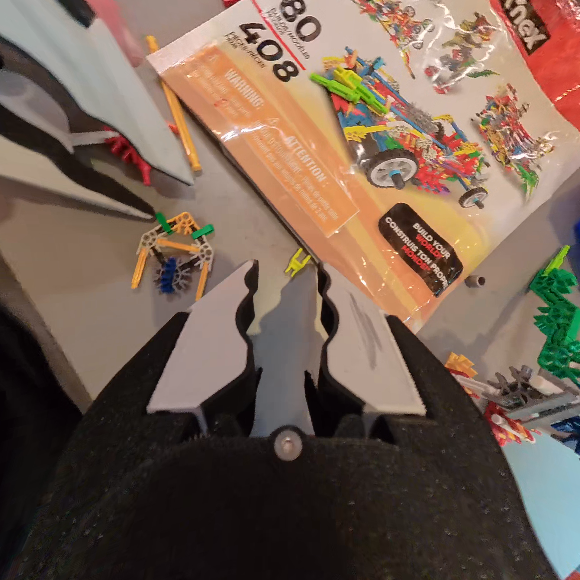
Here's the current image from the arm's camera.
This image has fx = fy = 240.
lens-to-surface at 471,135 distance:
18.9 cm.
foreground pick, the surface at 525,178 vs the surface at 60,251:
The surface at 60,251.
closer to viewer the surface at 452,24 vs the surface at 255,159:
The surface at 255,159.
